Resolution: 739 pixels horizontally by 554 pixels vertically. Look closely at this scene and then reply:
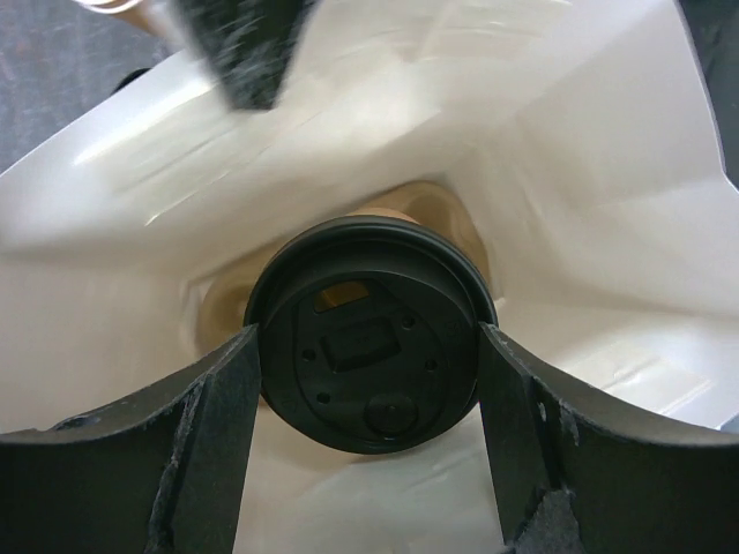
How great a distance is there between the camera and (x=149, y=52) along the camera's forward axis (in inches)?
17.53

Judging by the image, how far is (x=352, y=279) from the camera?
0.135 m

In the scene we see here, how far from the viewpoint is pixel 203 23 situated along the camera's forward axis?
0.097m

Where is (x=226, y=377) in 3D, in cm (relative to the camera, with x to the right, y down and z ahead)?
(-3.6, 2.4, 10.9)

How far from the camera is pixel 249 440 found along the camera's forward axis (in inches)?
5.06

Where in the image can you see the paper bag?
(577,173)

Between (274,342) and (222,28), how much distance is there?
0.088 metres

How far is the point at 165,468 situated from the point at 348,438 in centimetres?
8.7

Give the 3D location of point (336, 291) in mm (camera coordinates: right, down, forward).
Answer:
(-12, 4, 140)

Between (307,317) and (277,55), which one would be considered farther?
(307,317)

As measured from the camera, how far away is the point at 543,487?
0.090 metres

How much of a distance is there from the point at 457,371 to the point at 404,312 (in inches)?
1.07

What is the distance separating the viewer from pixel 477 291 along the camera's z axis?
0.147 metres

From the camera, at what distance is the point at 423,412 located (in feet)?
0.500

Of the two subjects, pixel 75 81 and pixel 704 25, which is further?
pixel 75 81

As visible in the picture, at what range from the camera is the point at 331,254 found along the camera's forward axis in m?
0.142

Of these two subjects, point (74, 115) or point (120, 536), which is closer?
point (120, 536)

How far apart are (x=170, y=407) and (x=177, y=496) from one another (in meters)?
0.016
